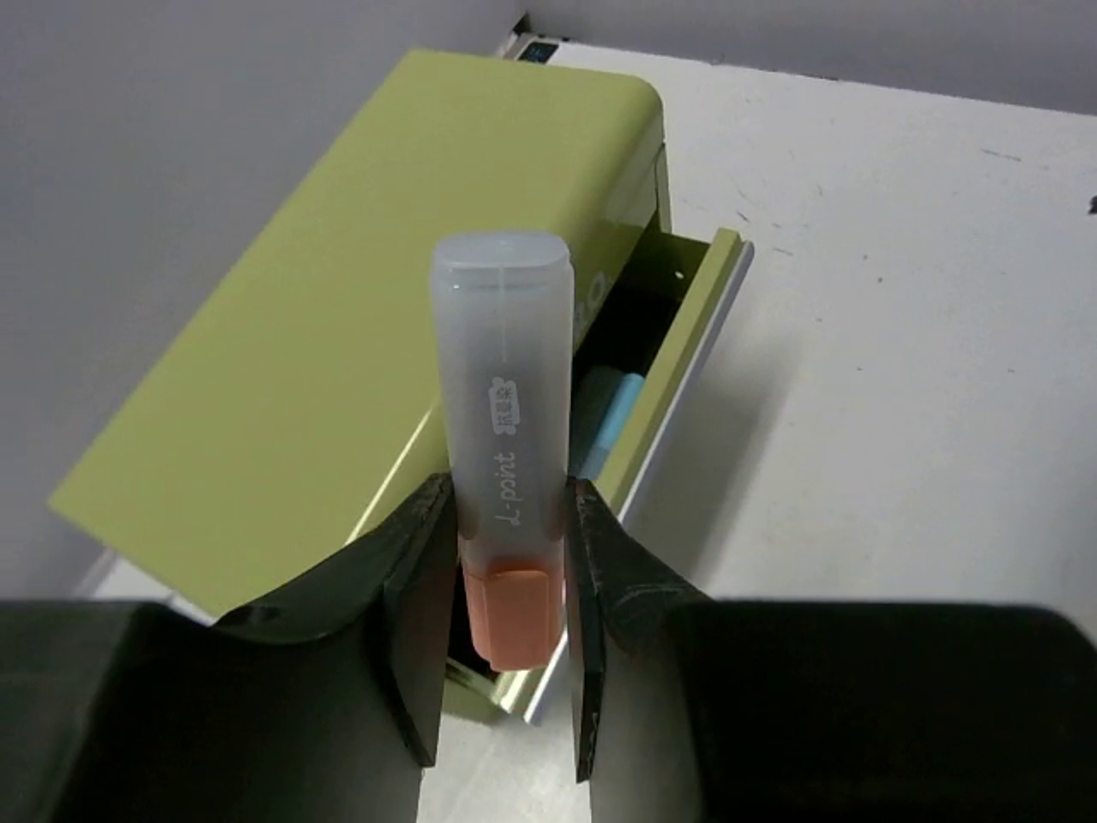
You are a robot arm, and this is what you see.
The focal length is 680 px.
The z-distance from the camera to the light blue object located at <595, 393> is 350 mm.
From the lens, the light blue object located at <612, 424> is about 336 mm away.
